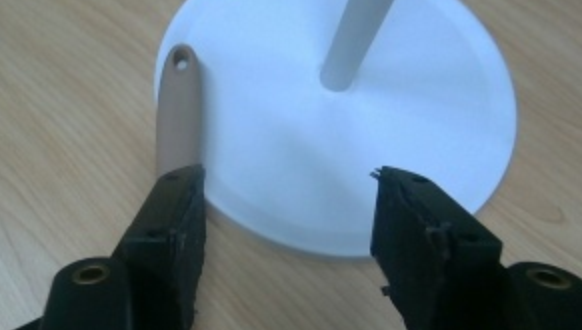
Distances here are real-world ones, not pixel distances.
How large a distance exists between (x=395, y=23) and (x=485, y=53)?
2.23 inches

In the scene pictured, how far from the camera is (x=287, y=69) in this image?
255 millimetres

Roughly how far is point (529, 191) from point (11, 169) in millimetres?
285

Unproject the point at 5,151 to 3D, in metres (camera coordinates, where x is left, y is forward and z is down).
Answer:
(0.157, 0.223, -0.008)

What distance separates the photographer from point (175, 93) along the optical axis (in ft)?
0.717

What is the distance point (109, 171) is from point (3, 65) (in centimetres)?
9.8

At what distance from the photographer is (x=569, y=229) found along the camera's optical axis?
249 millimetres

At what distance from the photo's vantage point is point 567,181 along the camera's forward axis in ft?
0.858

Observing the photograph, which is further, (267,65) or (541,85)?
(541,85)

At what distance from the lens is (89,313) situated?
5.9 cm

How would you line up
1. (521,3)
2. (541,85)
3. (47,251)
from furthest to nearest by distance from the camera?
1. (521,3)
2. (541,85)
3. (47,251)

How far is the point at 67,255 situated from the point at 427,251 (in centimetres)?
18.6

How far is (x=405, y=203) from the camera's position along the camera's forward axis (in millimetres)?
92

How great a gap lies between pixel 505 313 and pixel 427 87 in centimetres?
20.7

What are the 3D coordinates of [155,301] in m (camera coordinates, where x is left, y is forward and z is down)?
(0.024, 0.075, 0.024)

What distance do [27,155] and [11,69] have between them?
0.060 m

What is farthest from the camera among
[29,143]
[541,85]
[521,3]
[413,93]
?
[521,3]

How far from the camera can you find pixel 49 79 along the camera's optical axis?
0.801ft

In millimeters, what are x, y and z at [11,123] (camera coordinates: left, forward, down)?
(157, 230, -24)

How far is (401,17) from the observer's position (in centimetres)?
28.2

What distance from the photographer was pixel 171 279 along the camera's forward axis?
7.4 cm

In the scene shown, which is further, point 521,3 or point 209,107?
point 521,3
